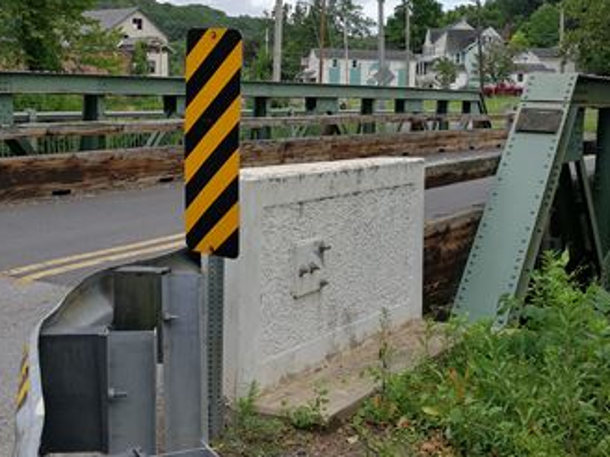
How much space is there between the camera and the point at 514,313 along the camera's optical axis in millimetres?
7323

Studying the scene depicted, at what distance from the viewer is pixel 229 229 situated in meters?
4.23

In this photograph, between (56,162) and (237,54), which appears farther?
(56,162)

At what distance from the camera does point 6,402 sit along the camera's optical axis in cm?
482

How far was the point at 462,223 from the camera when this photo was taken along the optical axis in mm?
8477

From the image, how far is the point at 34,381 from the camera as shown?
7.40 ft

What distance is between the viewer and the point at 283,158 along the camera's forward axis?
15322mm

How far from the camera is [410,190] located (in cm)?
675

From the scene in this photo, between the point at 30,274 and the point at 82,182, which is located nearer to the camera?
the point at 30,274

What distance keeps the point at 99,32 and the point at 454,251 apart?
2199cm

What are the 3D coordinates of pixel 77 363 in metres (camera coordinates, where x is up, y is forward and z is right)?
(-0.38, 2.62, -0.63)

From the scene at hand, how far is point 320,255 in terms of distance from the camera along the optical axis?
554cm

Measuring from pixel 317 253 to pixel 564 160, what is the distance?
140 inches

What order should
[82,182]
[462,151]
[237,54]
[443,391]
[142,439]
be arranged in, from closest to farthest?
[142,439]
[237,54]
[443,391]
[82,182]
[462,151]

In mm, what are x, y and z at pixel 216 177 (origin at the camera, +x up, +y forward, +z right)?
(228, 4188, -394)

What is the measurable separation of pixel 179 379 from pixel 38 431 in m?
1.52

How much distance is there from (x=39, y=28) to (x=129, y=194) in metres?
14.4

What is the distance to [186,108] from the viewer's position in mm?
4186

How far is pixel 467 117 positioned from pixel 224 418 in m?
19.9

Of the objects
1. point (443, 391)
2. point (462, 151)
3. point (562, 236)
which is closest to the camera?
point (443, 391)

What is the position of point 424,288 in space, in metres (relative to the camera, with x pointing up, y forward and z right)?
(-0.51, 7.99, 1.01)

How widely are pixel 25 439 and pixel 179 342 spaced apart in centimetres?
150

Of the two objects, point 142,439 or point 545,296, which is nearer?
point 142,439
